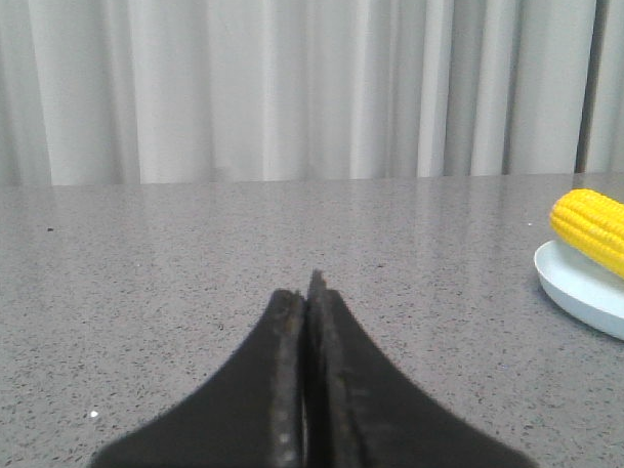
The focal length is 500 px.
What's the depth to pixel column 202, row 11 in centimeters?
68.8
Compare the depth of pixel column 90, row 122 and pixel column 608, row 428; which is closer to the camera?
pixel column 608, row 428
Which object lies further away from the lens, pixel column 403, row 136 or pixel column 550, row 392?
pixel column 403, row 136
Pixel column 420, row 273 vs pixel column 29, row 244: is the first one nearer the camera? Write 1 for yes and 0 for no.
1
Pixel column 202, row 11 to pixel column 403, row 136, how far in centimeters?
34.3
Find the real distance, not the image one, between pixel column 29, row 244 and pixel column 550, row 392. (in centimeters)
47.7
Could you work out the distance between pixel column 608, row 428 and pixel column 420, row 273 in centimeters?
19.0
